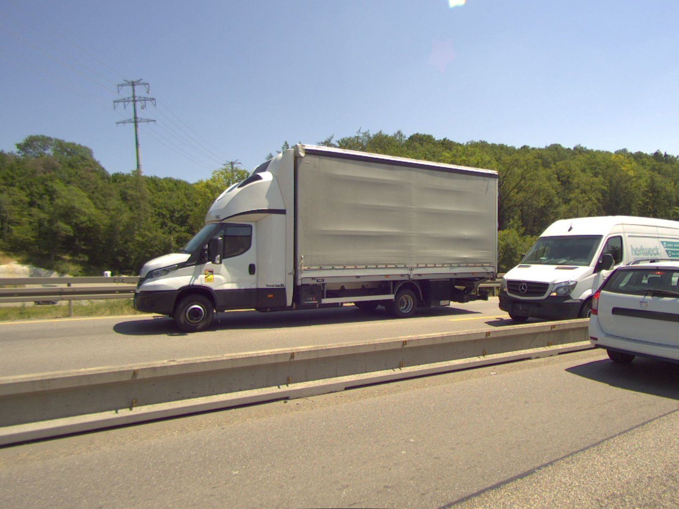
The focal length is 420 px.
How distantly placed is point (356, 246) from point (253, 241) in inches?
92.4

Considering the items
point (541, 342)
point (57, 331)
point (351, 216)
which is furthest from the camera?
point (351, 216)

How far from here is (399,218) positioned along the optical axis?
10.2 metres

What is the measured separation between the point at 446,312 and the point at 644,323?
622 centimetres

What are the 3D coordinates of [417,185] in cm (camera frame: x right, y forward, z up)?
(196, 1049, 166)

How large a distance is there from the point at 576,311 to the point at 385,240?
513 cm

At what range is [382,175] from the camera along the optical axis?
9.98 m

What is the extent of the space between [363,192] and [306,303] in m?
2.80

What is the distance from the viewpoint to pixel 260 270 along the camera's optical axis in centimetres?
889

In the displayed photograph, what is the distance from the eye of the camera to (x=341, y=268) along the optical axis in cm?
950

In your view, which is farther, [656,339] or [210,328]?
[210,328]

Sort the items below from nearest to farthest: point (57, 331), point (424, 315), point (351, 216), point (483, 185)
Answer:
1. point (57, 331)
2. point (351, 216)
3. point (424, 315)
4. point (483, 185)

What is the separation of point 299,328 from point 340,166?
3.57 metres

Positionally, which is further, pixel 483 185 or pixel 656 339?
pixel 483 185

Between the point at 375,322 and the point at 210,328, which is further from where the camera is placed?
the point at 375,322

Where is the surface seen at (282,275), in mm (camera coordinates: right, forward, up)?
(-1229, 9139, -446)

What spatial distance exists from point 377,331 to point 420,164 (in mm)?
4430

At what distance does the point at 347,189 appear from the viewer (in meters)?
9.49

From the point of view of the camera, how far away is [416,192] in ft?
34.3

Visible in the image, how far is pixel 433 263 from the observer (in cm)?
1081

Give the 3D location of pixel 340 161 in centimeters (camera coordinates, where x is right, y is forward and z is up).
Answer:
(2, 944, 202)

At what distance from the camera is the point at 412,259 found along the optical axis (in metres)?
10.5

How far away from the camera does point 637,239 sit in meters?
9.90
